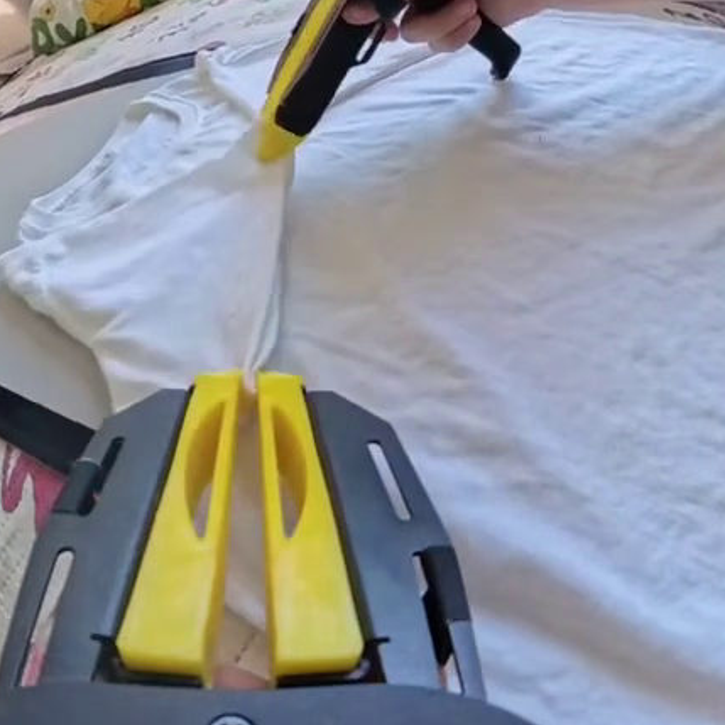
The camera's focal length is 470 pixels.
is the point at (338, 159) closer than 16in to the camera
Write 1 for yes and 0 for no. 1
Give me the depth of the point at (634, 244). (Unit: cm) ~21.5cm
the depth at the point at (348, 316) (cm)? ~23.2cm
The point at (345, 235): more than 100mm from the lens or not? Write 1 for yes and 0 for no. 1
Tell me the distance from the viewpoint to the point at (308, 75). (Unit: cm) ~23.5cm
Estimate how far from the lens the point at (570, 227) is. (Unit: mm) ~230mm
